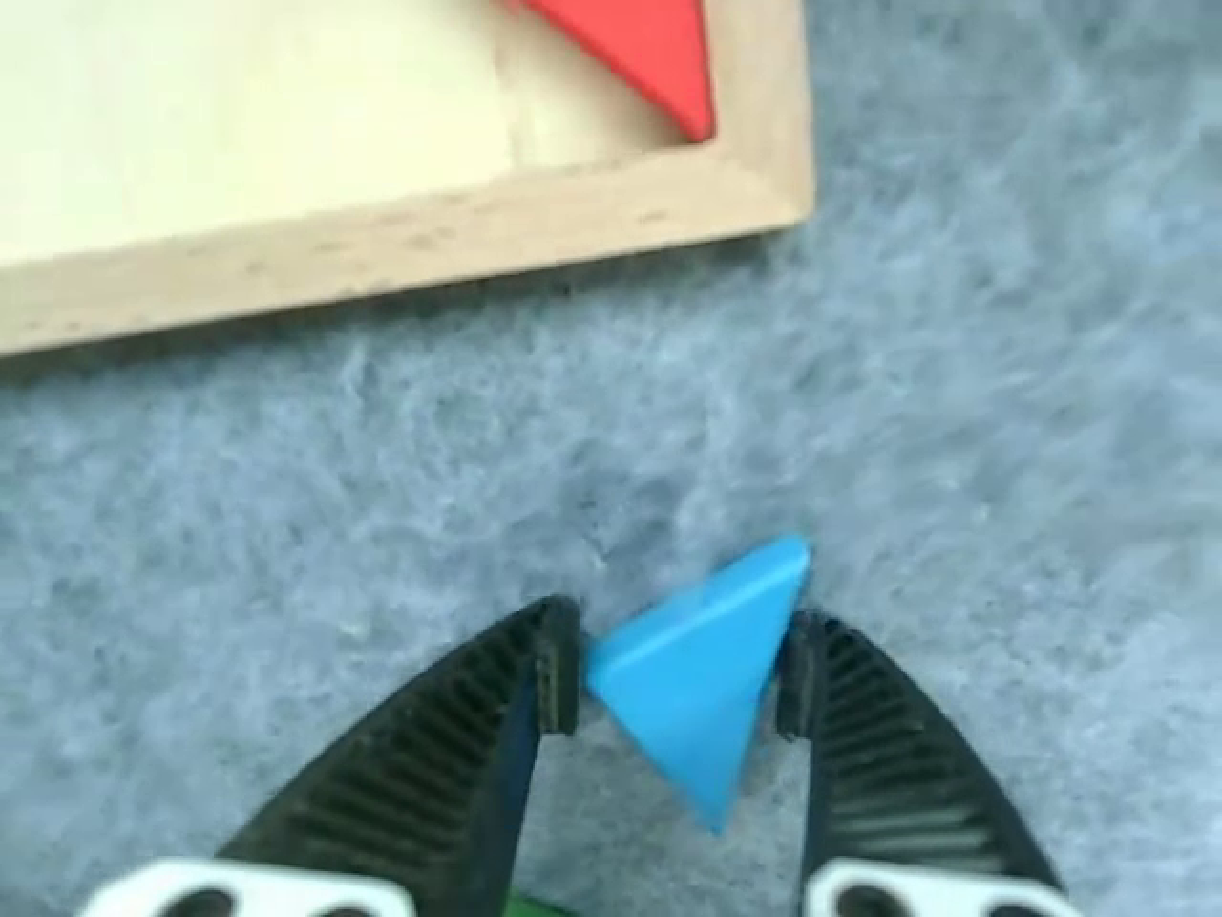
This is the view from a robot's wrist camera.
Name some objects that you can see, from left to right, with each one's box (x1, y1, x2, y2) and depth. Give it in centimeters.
1. wooden tray: [0, 0, 813, 353], 9.5 cm
2. red triangle block: [519, 0, 714, 141], 8.3 cm

